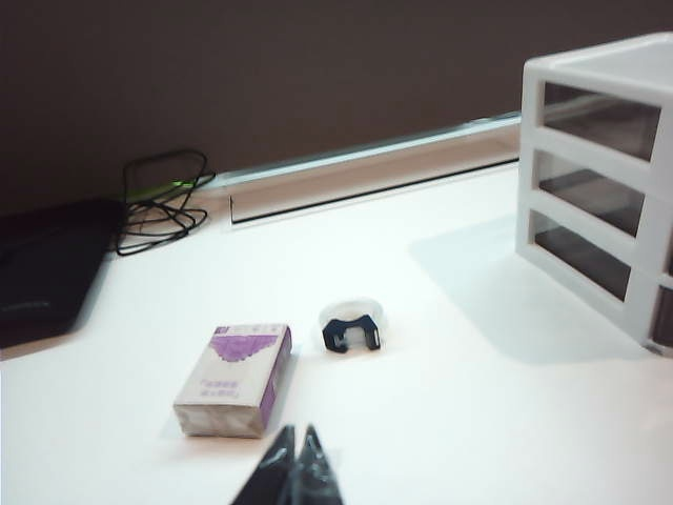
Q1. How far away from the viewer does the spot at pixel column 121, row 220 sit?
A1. Estimated at 56.9 cm.

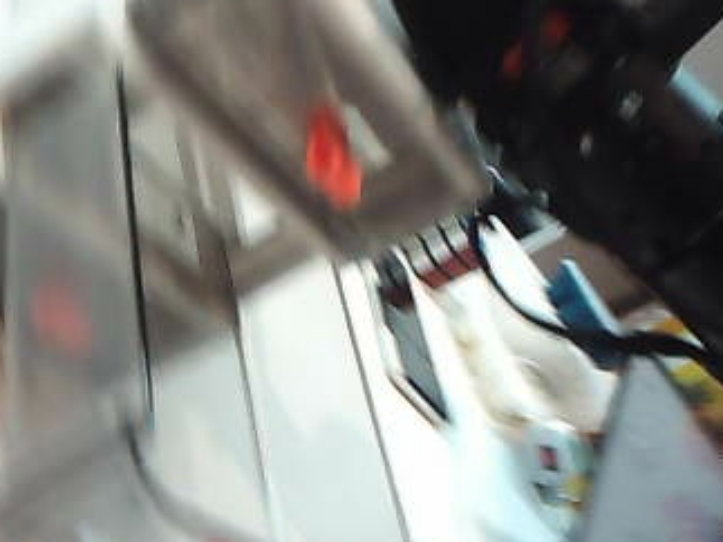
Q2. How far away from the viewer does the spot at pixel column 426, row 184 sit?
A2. Estimated at 30.0 cm.

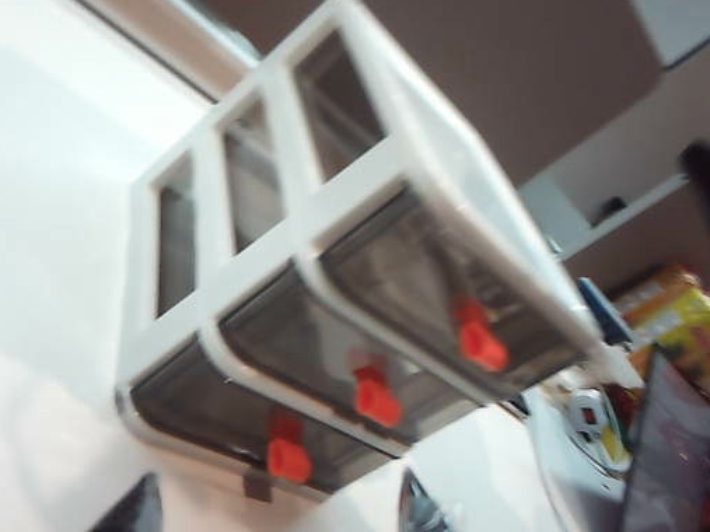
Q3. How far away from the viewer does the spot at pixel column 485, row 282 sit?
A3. Estimated at 22.4 cm.

